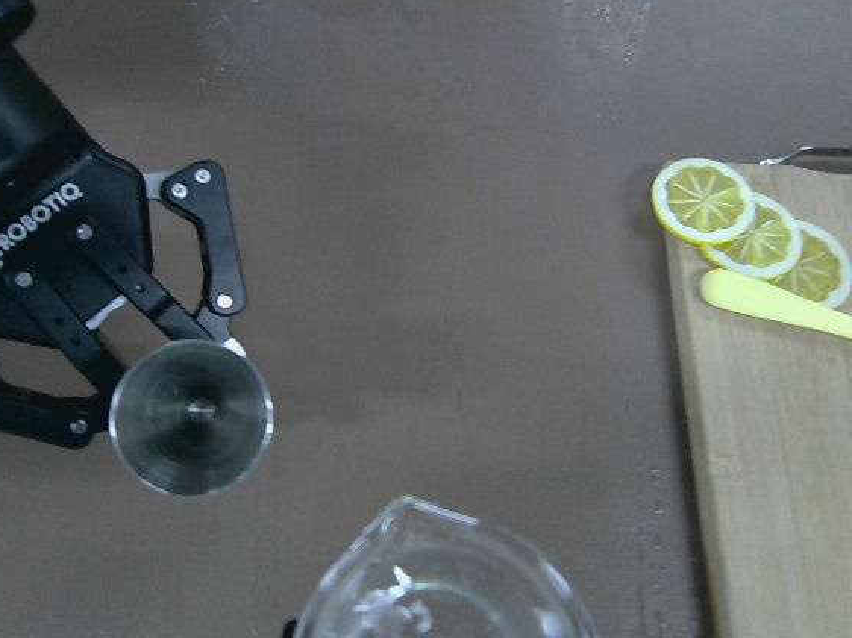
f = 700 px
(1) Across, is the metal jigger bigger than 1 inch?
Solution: yes
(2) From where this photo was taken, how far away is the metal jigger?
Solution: 9.7 inches
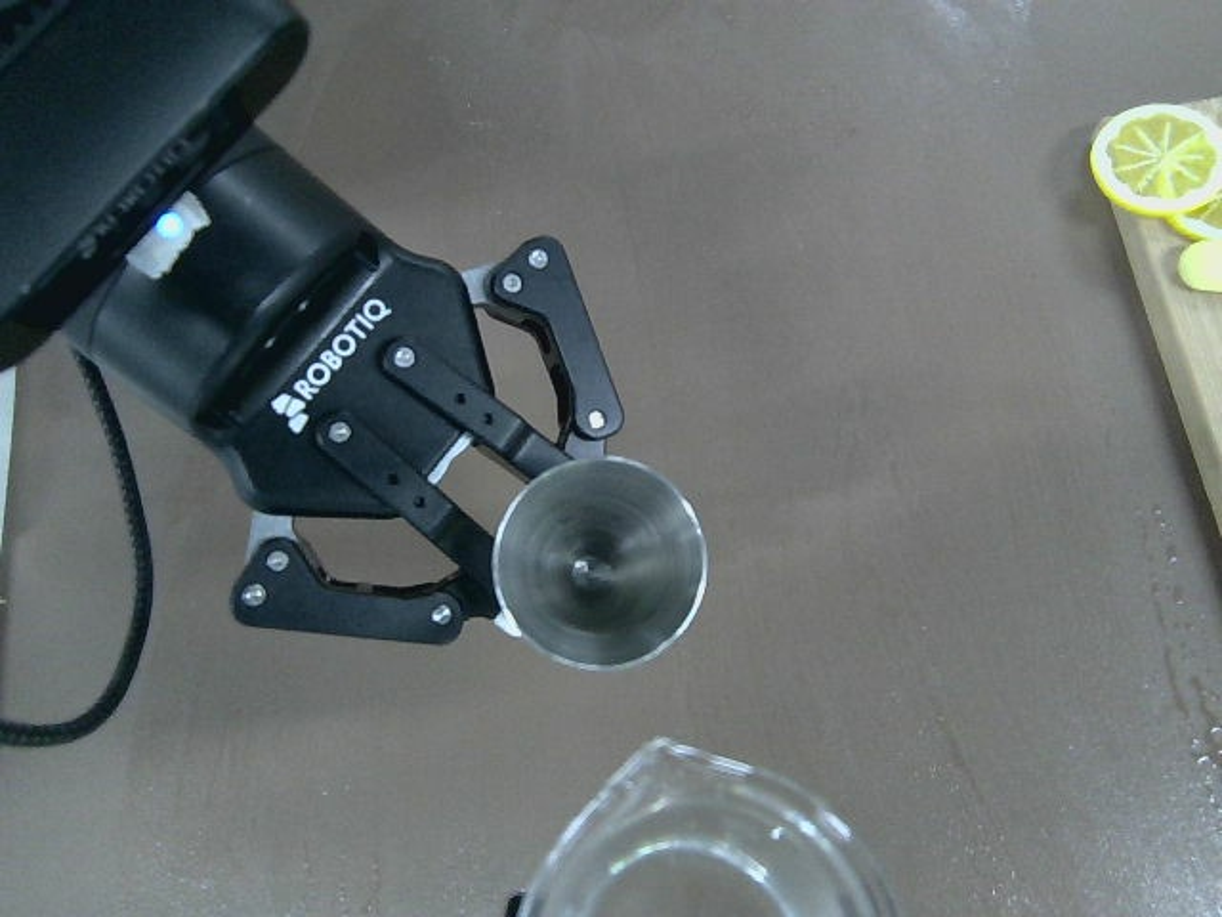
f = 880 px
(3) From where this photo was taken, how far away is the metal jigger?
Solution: 9.0 inches
